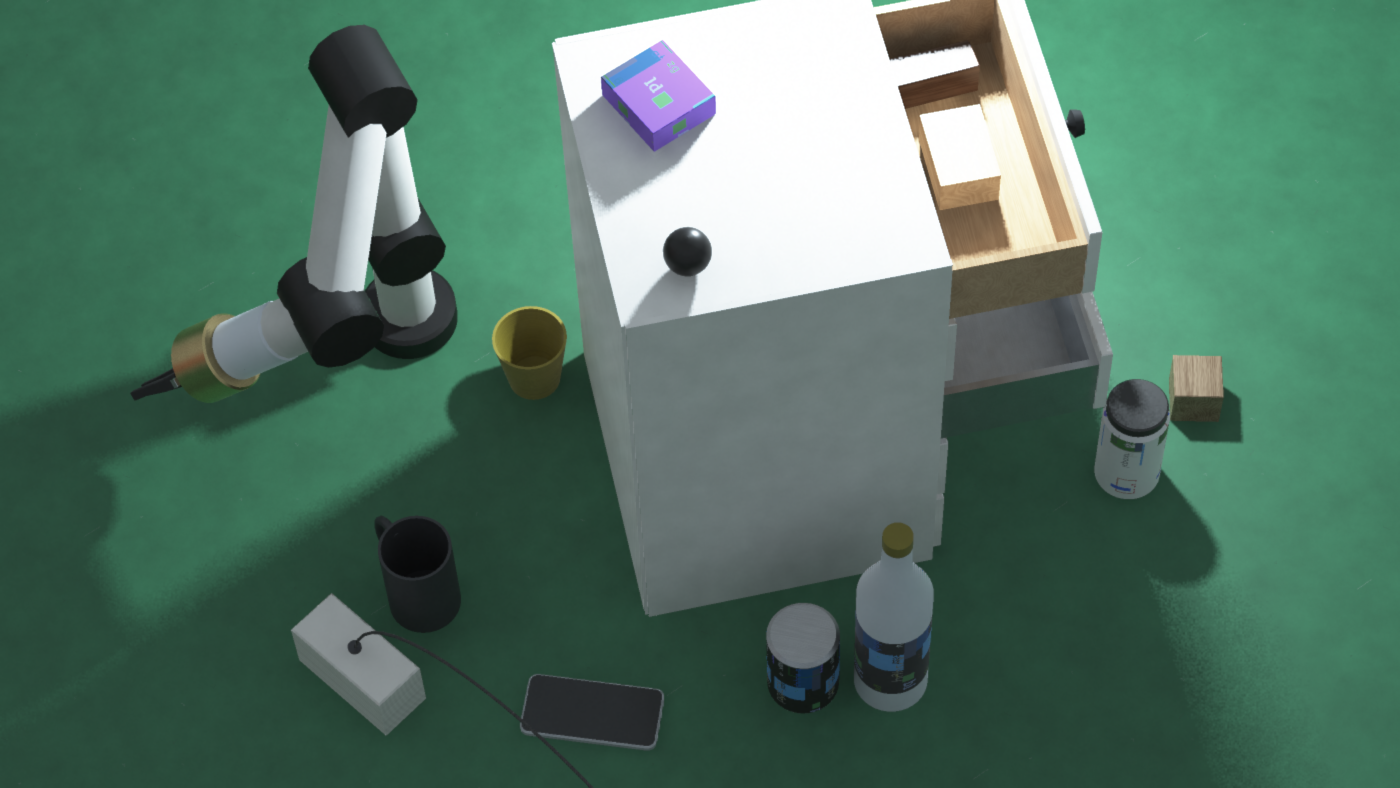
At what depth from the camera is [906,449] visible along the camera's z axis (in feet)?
10.981

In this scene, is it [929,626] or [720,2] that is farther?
[720,2]

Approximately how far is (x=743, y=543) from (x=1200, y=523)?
50.2cm

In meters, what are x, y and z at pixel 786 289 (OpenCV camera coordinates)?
(0.079, -0.095, 3.071)

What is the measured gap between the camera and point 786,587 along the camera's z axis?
11.608 feet

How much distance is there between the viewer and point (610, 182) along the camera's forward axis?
123.54 inches

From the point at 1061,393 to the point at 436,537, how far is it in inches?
26.08

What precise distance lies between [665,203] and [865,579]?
1.470 feet

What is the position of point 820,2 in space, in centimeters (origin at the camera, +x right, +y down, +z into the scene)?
(11.6, -37.5, 324.2)

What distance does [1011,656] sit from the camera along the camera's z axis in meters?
3.493

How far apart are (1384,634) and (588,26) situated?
3.814 feet

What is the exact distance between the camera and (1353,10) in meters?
3.919

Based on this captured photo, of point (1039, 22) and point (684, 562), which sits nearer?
point (684, 562)

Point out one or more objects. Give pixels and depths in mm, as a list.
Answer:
- block (936, 74): 3275 mm
- phone (593, 712): 3462 mm

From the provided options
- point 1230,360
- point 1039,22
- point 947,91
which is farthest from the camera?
point 1039,22

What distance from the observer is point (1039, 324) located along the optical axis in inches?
135.12

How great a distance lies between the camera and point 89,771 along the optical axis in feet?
11.320

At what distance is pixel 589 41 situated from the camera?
322.4 cm
